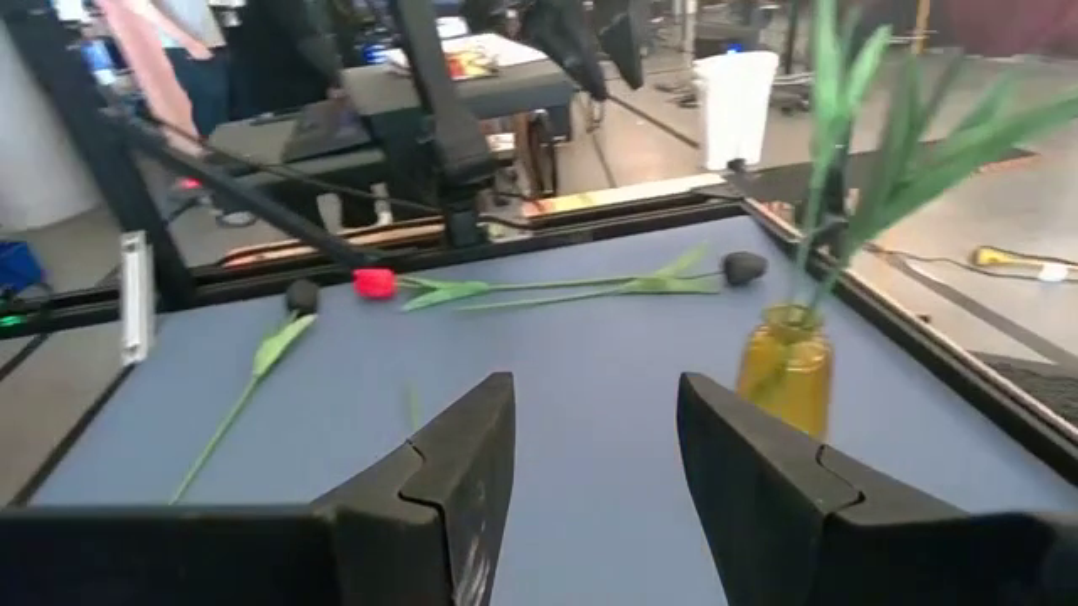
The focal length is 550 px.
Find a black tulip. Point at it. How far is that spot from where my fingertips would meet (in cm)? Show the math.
Where the fingertips would meet: at (600, 400), depth: about 10.9 cm
Black tulip: at (743, 263), depth: about 58.3 cm
Ahead = object depth - fingertip depth = 58.3 - 10.9 = 47.4 cm
Right of the fingertips: about 20.0 cm
Down from the fingertips: about -6.6 cm
Distance = sqrt(ahead^2 + right^2 + down^2) = sqrt(47.4^2 + 20.0^2 + (-6.6)^2) = 51.9 cm
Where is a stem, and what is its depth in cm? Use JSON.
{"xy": [253, 384], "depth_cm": 52.1}
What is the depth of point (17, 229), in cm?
345.0
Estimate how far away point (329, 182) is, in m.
0.967
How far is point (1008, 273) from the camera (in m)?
2.142
